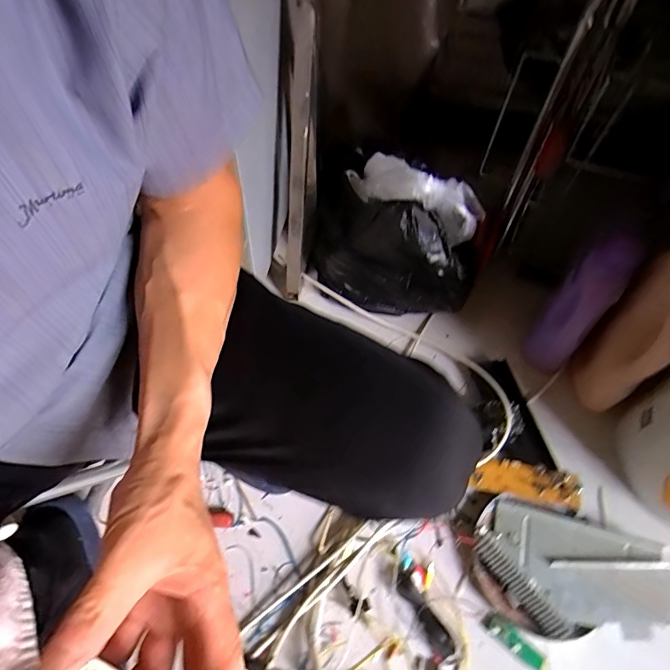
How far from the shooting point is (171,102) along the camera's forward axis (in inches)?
9.98

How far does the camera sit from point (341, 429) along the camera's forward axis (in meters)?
0.375

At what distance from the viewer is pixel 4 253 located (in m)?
0.226

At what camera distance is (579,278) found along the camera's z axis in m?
0.891

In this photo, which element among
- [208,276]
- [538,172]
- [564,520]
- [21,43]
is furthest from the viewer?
[538,172]

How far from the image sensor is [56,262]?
25.9 centimetres

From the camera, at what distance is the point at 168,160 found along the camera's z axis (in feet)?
0.945

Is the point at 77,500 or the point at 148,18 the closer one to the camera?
the point at 148,18

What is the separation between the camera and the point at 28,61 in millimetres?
186

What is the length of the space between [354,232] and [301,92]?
0.757ft

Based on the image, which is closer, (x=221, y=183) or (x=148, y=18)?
(x=148, y=18)

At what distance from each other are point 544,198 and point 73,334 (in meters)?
0.797

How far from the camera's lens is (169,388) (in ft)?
1.046

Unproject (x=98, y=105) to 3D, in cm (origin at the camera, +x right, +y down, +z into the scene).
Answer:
(-11.4, -11.0, 21.6)

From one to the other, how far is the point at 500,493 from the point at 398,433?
44.6 cm

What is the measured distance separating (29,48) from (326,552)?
65.4 centimetres

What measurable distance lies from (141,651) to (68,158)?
278mm

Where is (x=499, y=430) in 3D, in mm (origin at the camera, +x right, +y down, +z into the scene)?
(274, 159, 751)

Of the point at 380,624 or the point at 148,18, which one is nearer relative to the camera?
the point at 148,18

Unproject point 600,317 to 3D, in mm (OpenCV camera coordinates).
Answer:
(481, -31, 813)

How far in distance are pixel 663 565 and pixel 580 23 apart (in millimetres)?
775

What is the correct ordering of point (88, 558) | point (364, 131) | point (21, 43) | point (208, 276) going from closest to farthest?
point (21, 43) < point (208, 276) < point (88, 558) < point (364, 131)

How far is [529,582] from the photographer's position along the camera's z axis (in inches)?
25.44
